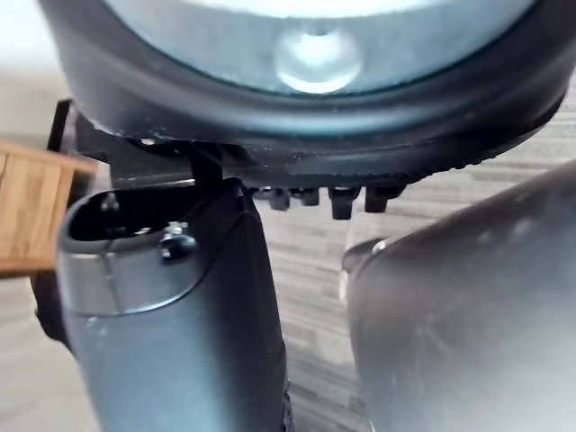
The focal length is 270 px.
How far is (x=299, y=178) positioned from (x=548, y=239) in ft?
0.228

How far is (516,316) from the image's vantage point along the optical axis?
73mm

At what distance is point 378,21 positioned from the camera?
4.2 centimetres

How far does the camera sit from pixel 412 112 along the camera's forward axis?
50mm

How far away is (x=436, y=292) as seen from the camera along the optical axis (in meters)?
0.092

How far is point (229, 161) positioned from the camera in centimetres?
7.3

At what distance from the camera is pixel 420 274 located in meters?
0.101

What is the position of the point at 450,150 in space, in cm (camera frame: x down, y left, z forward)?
(-1.6, -3.7, 6.5)

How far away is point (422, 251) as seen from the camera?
0.346ft

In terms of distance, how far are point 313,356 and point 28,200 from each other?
3.631ft

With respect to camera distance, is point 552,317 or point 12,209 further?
point 12,209

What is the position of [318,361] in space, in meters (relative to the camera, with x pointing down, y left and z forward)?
(0.352, -0.061, 0.674)

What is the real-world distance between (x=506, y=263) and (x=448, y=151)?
40 millimetres

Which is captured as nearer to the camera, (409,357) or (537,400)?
(537,400)

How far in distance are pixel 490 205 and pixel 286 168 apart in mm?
53

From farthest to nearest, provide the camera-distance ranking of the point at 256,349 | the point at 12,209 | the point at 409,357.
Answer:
1. the point at 12,209
2. the point at 409,357
3. the point at 256,349

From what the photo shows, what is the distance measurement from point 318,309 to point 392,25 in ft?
2.238

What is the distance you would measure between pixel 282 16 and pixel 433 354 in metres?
0.099

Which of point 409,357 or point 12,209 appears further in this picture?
point 12,209

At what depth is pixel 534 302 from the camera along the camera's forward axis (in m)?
0.071

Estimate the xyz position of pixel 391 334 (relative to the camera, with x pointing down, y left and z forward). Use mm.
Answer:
(44, -37, 103)

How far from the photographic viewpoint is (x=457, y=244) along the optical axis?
0.272 ft

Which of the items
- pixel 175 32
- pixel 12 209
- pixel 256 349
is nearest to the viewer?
pixel 175 32
